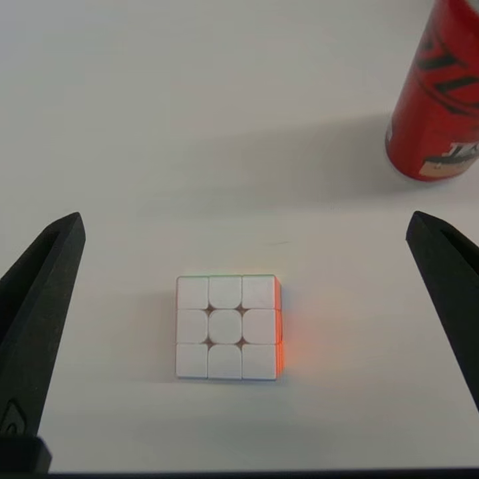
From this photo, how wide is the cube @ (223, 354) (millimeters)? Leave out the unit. 18
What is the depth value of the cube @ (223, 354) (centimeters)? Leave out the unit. 23.0
